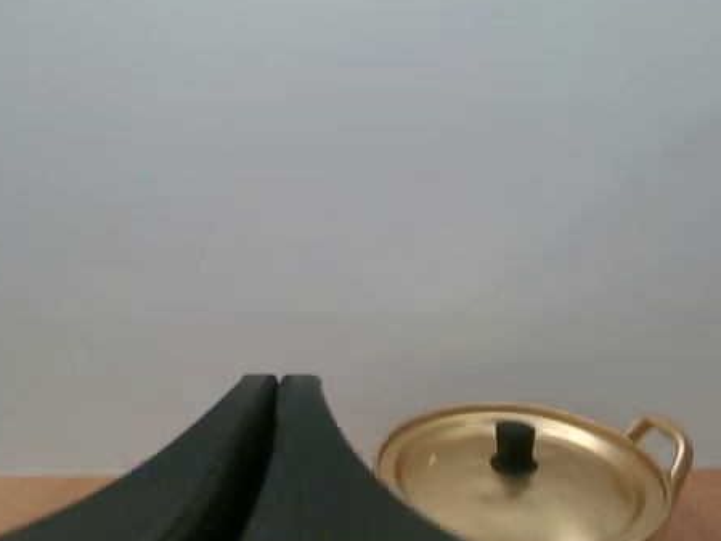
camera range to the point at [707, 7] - 437 millimeters
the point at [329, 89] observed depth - 447 millimeters
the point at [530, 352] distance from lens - 499 millimeters
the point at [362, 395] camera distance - 507 millimeters
